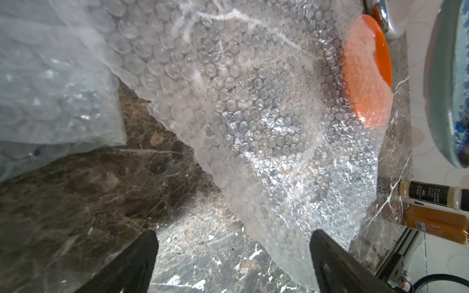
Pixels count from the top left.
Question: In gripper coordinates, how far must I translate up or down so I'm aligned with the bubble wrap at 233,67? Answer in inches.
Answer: 3.2 inches up.

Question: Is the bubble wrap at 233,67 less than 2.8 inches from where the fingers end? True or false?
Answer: False.

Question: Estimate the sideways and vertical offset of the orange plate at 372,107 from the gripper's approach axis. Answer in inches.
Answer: 7.7 inches to the right, then 1.2 inches up.

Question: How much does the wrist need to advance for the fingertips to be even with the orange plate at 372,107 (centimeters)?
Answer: 16.7 centimeters.

